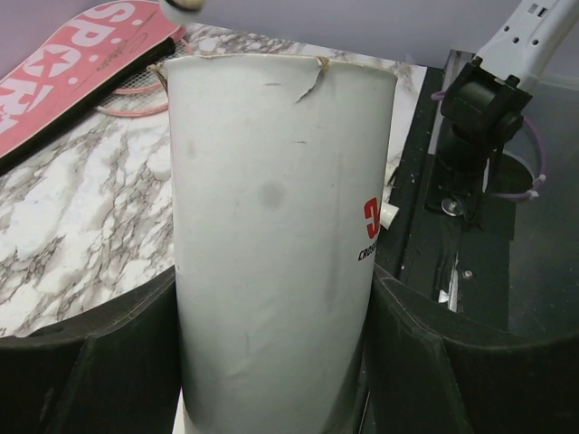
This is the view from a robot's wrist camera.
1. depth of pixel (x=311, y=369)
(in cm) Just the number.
9.3
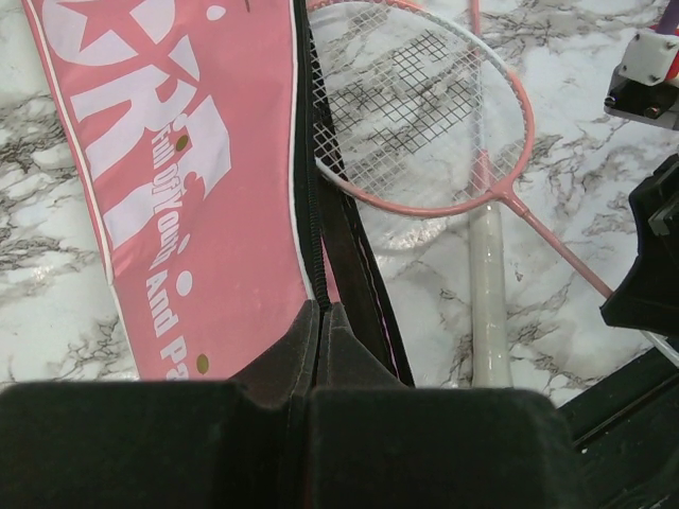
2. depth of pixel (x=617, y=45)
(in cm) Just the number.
44.1
